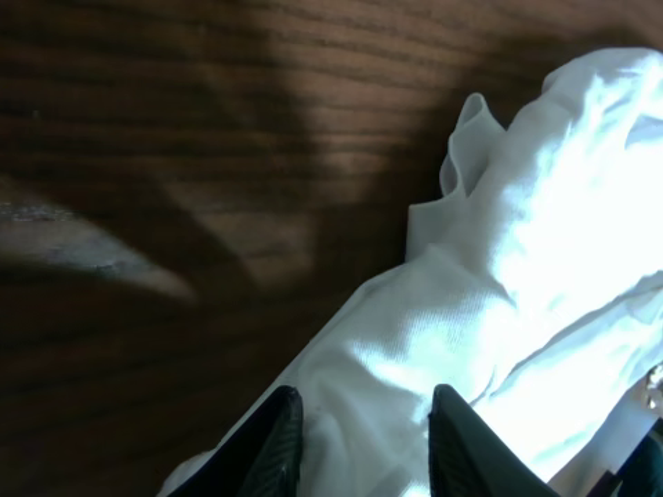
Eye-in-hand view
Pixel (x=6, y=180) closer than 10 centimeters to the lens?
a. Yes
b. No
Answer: a.
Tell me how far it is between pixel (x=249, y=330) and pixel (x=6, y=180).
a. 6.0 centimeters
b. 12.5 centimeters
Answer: a.
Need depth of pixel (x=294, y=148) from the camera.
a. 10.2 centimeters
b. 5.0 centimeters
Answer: a.
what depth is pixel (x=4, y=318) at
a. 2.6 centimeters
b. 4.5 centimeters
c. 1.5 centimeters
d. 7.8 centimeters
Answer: d.
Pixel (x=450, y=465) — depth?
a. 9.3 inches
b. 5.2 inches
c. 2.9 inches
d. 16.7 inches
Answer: c.
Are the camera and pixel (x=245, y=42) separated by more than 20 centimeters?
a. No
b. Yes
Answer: a.
